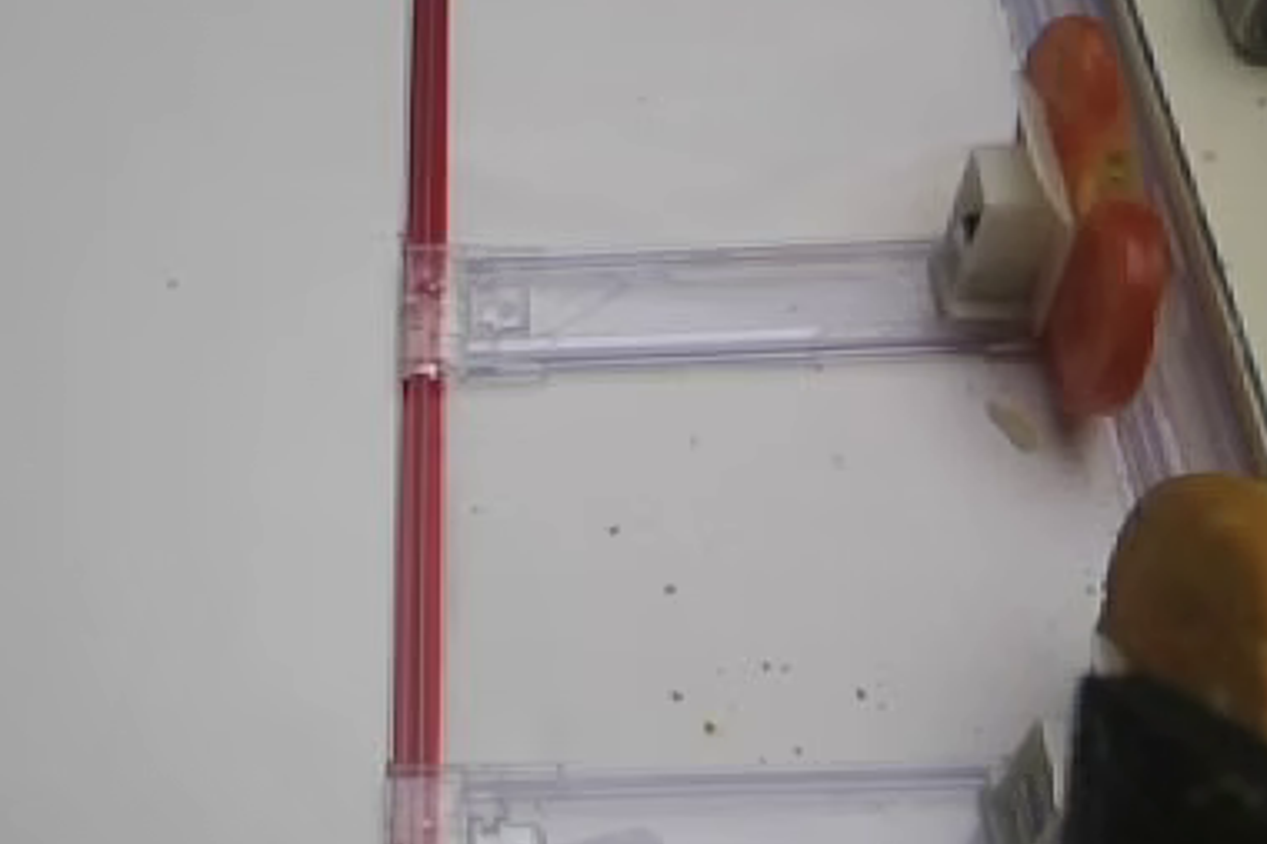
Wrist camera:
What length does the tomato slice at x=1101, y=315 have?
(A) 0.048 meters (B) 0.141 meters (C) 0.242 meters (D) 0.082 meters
A
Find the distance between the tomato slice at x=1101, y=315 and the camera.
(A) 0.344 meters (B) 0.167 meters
A
